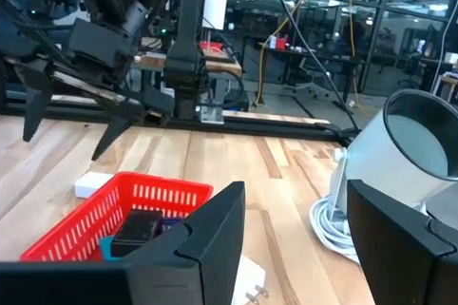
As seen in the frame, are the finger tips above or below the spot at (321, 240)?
above
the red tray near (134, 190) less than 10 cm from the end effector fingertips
no
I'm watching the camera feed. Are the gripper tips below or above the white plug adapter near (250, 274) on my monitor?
above
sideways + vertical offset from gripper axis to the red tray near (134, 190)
17.4 cm to the left, then 12.3 cm down
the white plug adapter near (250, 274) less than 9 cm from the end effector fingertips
no
